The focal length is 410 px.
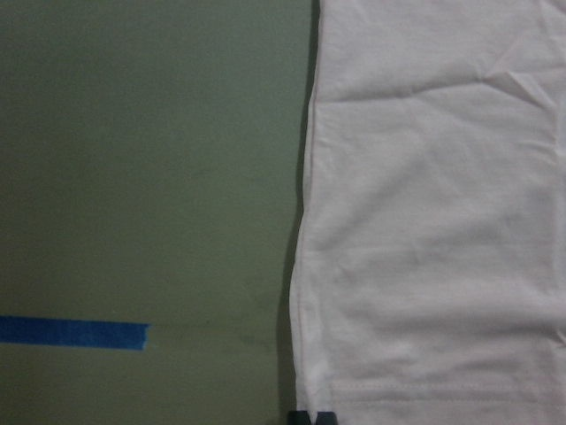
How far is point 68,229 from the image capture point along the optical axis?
0.159 metres

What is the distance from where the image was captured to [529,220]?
0.563 ft

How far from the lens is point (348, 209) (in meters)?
0.167

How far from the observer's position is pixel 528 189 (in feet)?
0.565

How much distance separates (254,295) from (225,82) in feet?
0.283

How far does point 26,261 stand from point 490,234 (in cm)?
18.5

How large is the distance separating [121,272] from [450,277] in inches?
5.18

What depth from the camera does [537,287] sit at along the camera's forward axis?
17.0 centimetres

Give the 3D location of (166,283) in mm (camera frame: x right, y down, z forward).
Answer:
(-46, 27, 161)

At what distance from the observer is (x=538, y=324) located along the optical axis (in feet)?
0.554

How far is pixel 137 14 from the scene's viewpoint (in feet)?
0.543

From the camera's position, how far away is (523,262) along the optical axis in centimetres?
17.0

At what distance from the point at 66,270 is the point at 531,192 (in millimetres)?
191

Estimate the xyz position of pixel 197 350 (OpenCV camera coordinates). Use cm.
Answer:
(-3.3, 5.3, 16.0)

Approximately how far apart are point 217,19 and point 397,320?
0.142 m

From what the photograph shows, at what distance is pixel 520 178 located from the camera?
6.78 inches

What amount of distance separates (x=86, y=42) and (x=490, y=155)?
0.561 feet

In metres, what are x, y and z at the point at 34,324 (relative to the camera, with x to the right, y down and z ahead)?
(-0.095, 0.042, 0.157)
